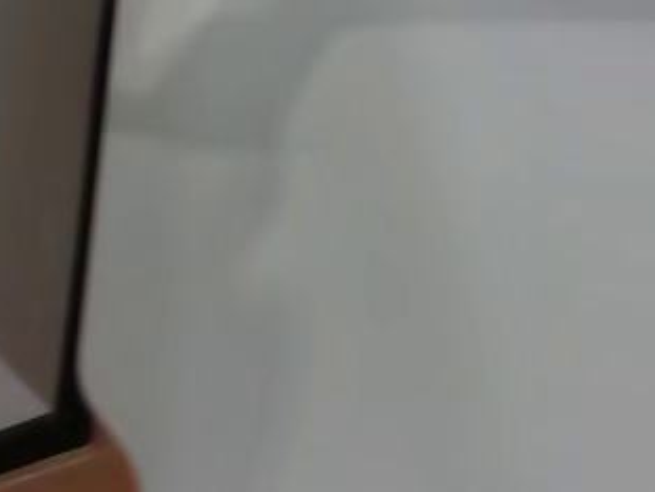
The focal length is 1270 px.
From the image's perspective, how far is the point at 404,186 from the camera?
1.171 ft

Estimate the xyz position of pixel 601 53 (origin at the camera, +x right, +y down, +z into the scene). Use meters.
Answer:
(0.077, -0.054, 0.358)

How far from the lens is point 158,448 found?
1.086 feet

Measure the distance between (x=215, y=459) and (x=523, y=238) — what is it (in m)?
0.096

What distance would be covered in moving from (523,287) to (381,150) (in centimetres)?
7.4

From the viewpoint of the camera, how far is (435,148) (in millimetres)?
361

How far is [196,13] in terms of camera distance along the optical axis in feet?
1.504

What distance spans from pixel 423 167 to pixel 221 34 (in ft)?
0.386

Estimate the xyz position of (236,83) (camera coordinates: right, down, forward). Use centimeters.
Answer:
(-3.0, -5.4, 42.0)

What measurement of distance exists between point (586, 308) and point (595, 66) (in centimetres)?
8.4

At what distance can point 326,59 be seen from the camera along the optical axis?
40.9 cm

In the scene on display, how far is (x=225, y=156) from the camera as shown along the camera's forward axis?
0.398m

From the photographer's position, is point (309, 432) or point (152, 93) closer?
point (309, 432)

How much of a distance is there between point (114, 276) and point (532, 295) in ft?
0.439

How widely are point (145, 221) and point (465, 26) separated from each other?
0.380ft

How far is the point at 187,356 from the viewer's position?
1.142 ft

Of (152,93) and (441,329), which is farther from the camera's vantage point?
(152,93)

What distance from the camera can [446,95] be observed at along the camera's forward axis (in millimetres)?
374

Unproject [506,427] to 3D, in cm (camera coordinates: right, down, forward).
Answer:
(4.1, 4.1, 29.2)

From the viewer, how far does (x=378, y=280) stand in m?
0.337
